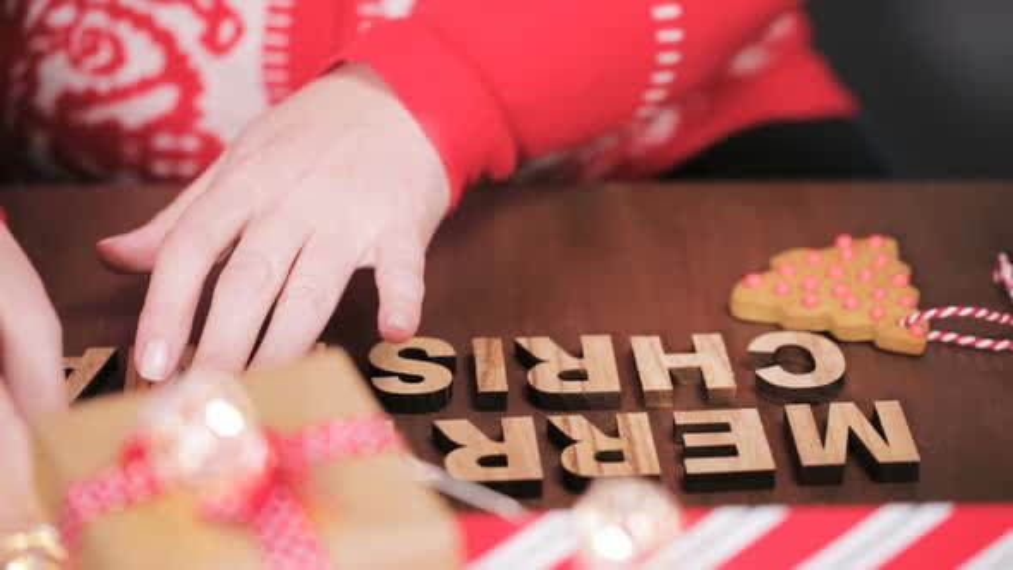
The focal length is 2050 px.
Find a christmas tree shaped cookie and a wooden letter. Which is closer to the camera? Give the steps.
Christmas tree shaped cookie: at (837, 294), depth ≈ 87.3 cm
Wooden letter: at (861, 436), depth ≈ 78.5 cm
Compare the depths: 78.5 < 87.3
Closer to the camera: wooden letter
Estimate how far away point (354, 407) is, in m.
0.686
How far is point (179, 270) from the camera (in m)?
0.799
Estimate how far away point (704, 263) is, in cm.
91.2
